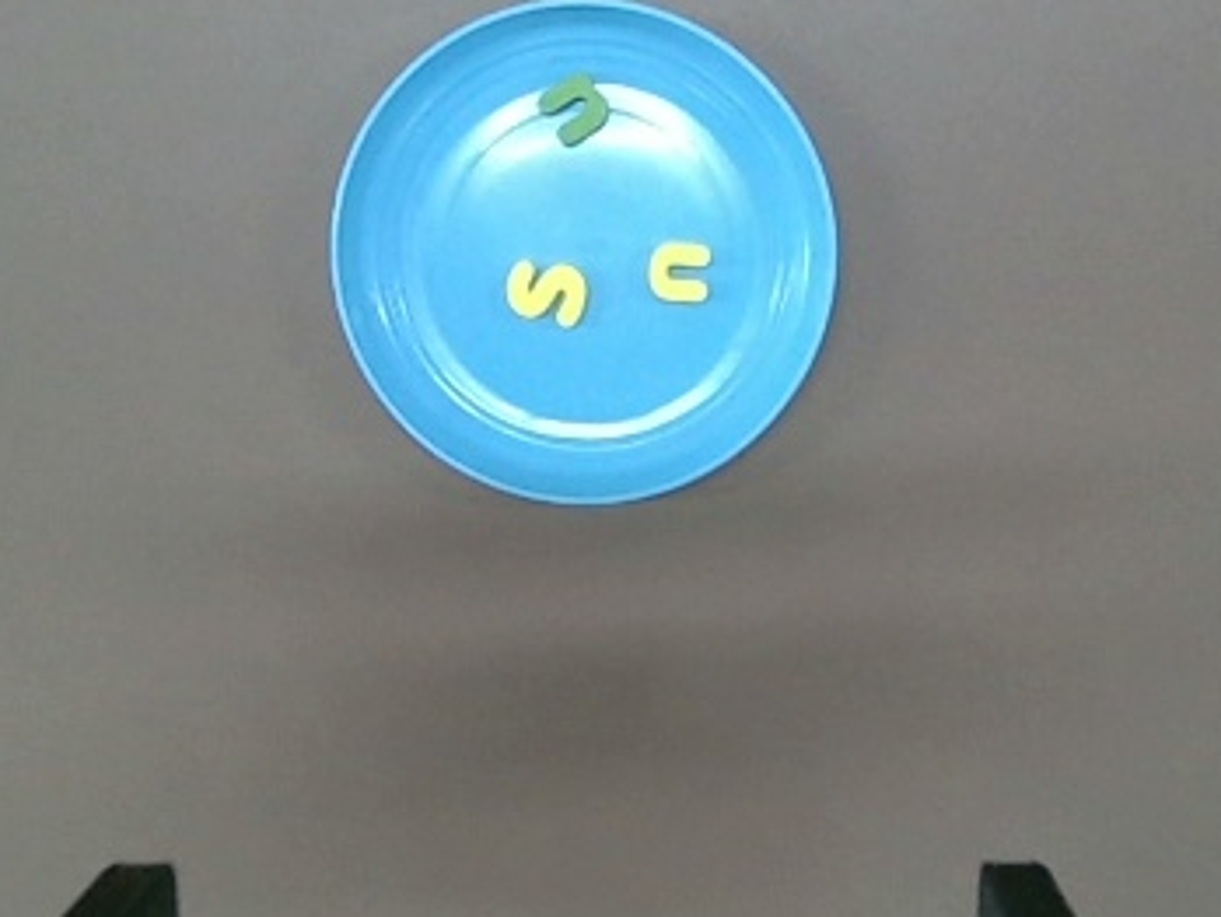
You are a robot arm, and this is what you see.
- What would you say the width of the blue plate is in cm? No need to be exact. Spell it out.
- Twenty centimetres
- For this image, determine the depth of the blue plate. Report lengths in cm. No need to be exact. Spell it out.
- Fifty-five centimetres
